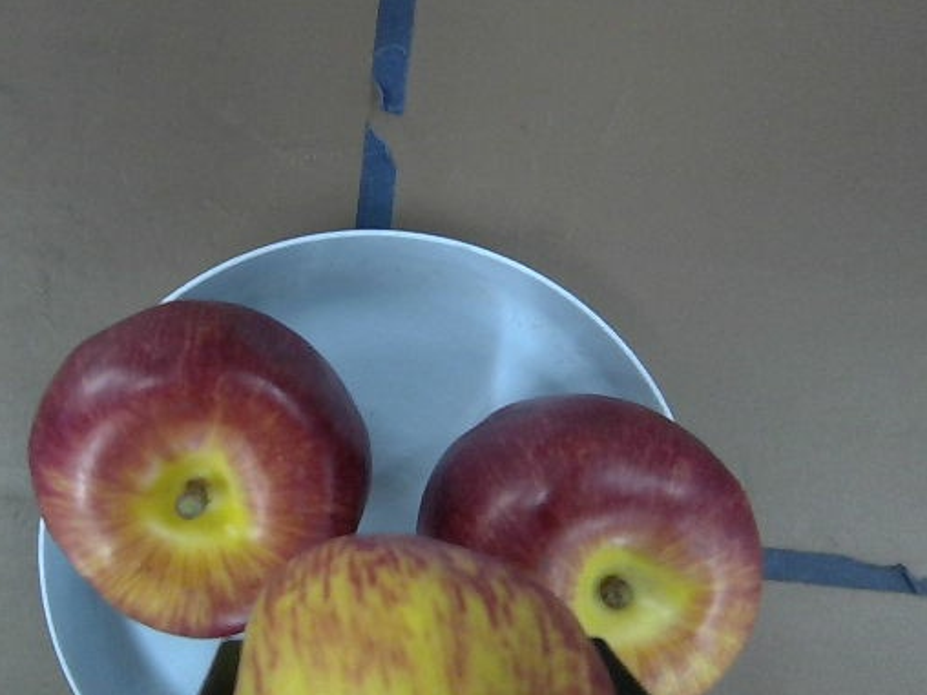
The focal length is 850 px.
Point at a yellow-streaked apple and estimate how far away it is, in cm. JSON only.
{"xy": [201, 442], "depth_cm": 17.7}
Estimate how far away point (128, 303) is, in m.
0.24
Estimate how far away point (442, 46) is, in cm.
23.4
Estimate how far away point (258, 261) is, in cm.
22.1
